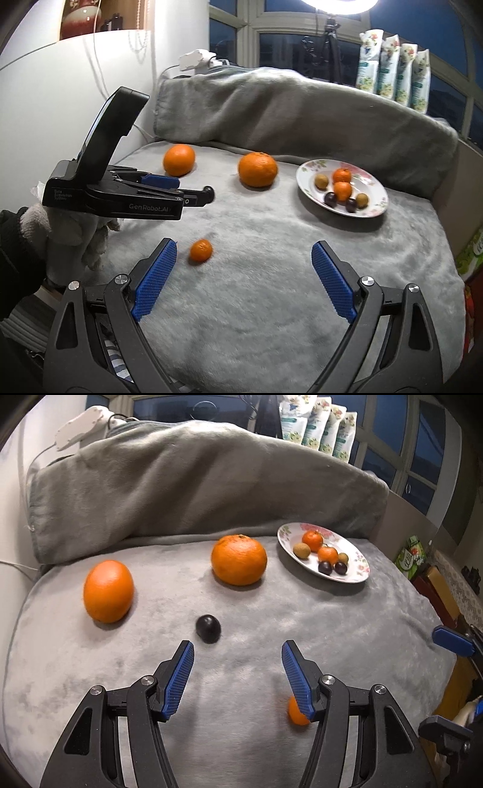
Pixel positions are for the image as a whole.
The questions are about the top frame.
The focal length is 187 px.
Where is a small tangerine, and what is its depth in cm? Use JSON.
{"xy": [200, 250], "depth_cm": 20.2}
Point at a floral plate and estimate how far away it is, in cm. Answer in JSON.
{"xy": [376, 209], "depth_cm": 24.6}
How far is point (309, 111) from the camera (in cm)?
33.7
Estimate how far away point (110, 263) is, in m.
0.188
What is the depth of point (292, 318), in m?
0.147
